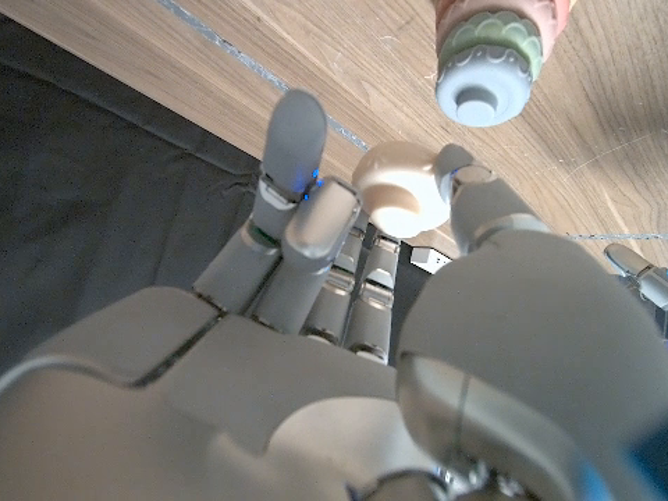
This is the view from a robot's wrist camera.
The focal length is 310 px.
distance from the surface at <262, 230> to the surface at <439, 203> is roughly 75 millimeters
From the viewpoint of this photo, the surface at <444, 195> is 121 millimeters away.
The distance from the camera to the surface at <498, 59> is 179 millimeters.
